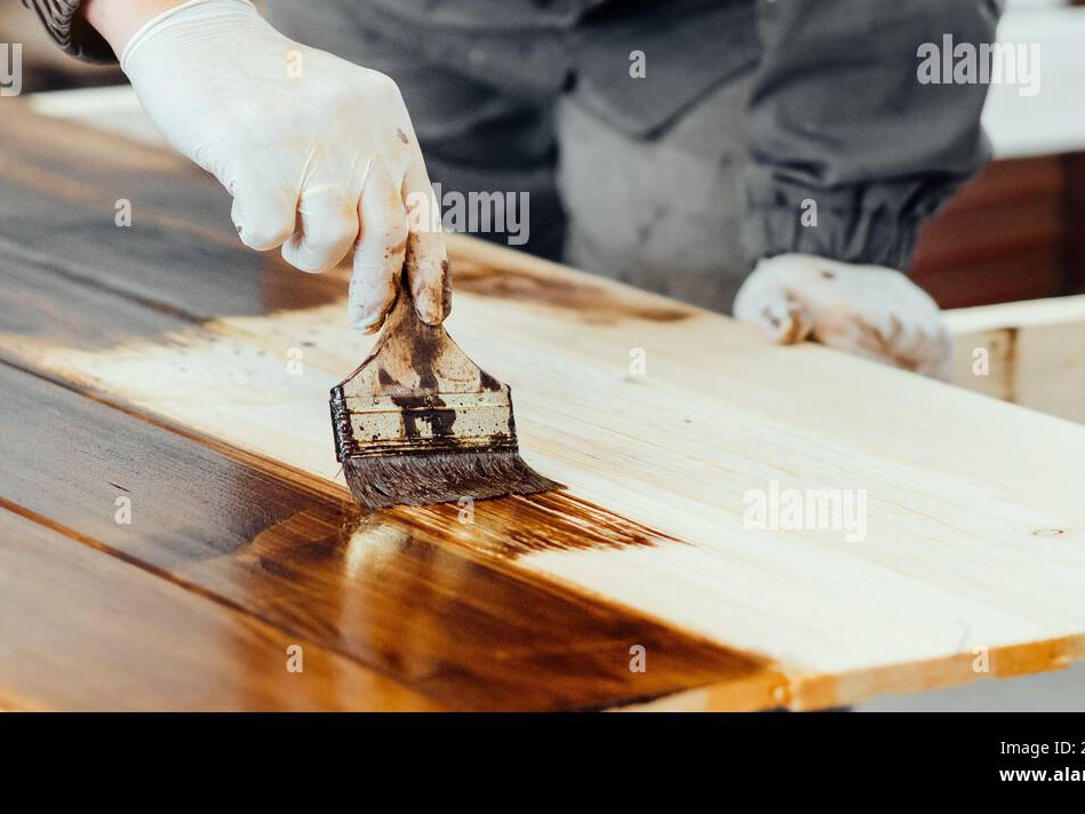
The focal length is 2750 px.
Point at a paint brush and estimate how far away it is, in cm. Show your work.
Pixel: (424, 422)
Endpoints: (365, 359), (493, 496)
Apparent size = sqrt((493 - 365)^2 + (496 - 359)^2) = 187 px
Physical size: about 7.4 cm
Distance = focal length * physical size / apparent size = 2750 * 7.4 / 187 = 108.8 cm
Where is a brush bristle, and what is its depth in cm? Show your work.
Pixel: (439, 478)
Endpoints: (344, 479), (563, 484)
Apparent size = sqrt((563 - 344)^2 + (484 - 479)^2) = 219 px
Physical size: about 8.6 cm
Distance = focal length * physical size / apparent size = 2750 * 8.6 / 219 = 108.0 cm
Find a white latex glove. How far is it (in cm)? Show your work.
Pixel: (297, 150)
Endpoints: (157, 16), (448, 295)
Apparent size = sqrt((448 - 157)^2 + (295 - 16)^2) = 403 px
Physical size: about 15.9 cm
Distance = focal length * physical size / apparent size = 2750 * 15.9 / 403 = 108.5 cm
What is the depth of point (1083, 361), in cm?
141.6
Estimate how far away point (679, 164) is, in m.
1.458
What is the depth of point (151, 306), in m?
1.284
